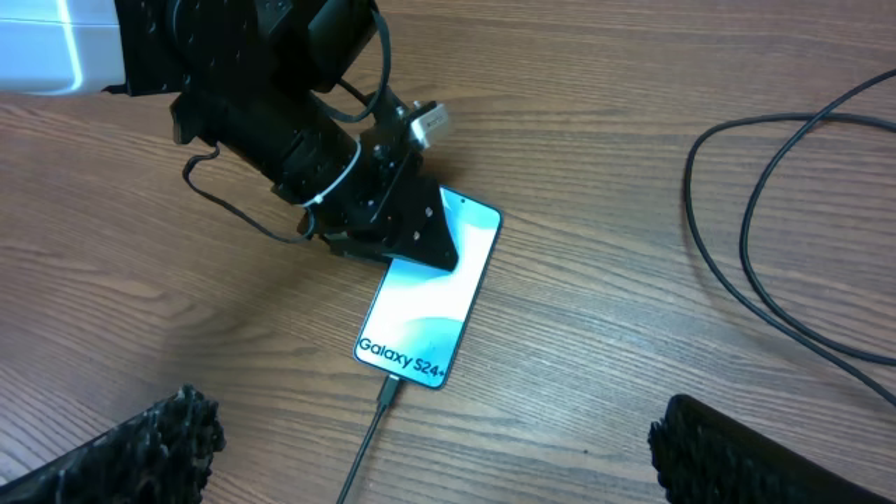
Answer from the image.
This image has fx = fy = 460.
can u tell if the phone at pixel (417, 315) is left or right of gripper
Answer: left
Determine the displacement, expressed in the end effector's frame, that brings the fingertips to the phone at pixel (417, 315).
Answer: 0.9 inches left, 5.2 inches down, 9.6 inches forward
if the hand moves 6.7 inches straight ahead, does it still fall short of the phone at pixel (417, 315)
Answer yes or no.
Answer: yes
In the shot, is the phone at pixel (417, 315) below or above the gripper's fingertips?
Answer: above
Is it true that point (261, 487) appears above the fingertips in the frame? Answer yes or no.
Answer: no
